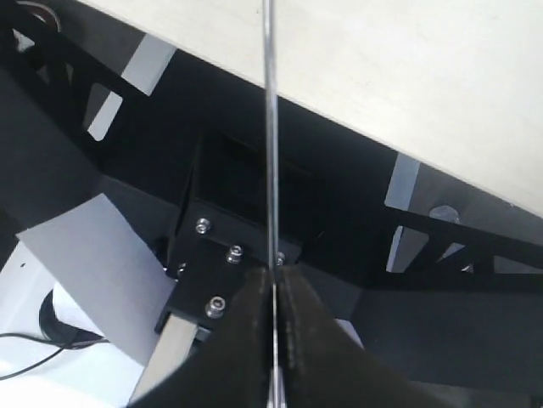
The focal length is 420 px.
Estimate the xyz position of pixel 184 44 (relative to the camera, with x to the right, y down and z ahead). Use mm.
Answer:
(-47, -78, 232)

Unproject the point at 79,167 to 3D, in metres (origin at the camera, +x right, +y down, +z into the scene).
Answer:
(-0.163, -0.016, 0.359)

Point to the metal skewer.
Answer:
(270,127)

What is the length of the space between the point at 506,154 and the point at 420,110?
0.054 meters

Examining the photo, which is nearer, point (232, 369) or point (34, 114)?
point (232, 369)

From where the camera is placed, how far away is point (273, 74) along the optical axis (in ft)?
0.747

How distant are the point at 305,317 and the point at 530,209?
21.7 centimetres

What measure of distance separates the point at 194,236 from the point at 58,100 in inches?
7.00

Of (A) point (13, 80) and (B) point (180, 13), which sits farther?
(A) point (13, 80)

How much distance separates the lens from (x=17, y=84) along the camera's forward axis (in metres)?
0.297

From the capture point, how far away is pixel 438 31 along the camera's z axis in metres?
0.208

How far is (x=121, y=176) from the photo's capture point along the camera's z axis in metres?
0.373

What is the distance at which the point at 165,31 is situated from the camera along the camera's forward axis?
229mm

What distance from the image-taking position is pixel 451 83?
0.719 ft

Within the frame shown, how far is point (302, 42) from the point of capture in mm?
220

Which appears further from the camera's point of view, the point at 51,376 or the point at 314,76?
the point at 51,376

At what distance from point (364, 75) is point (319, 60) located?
25mm

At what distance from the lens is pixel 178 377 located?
0.067m
